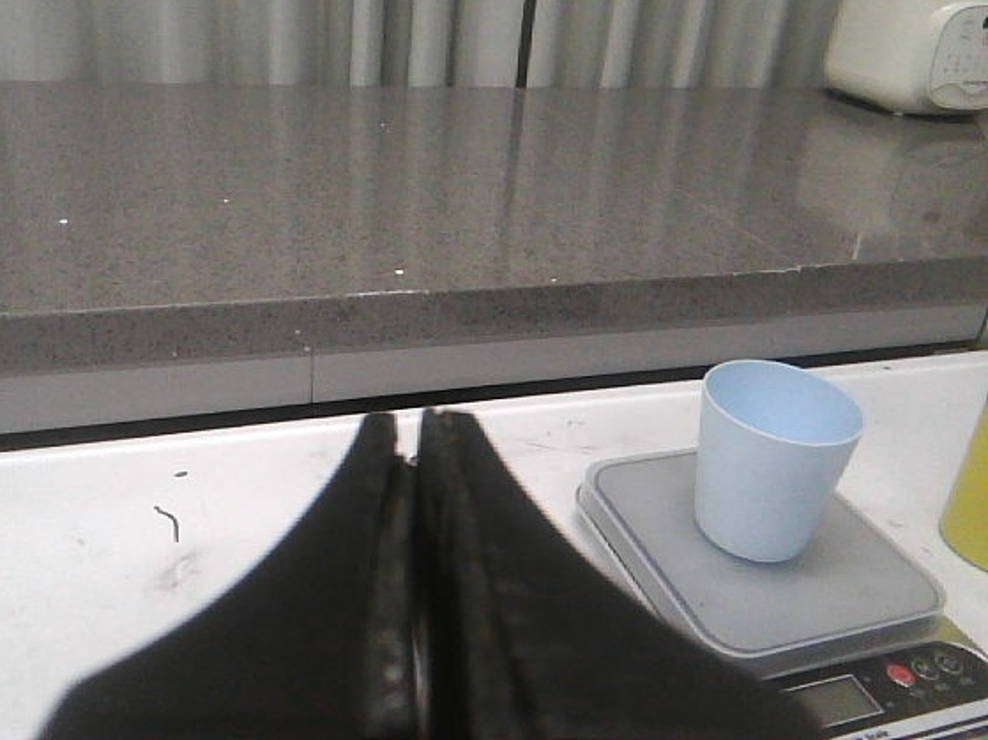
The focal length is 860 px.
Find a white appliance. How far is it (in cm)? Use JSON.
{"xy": [907, 50], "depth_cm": 112.5}
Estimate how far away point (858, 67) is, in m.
1.200
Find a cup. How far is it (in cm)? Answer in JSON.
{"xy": [753, 484], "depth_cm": 42.2}
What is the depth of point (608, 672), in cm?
6.3
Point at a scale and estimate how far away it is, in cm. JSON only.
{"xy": [840, 624], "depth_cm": 41.5}
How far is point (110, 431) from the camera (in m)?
0.576
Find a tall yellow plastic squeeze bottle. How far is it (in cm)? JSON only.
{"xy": [955, 520], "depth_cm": 52.3}
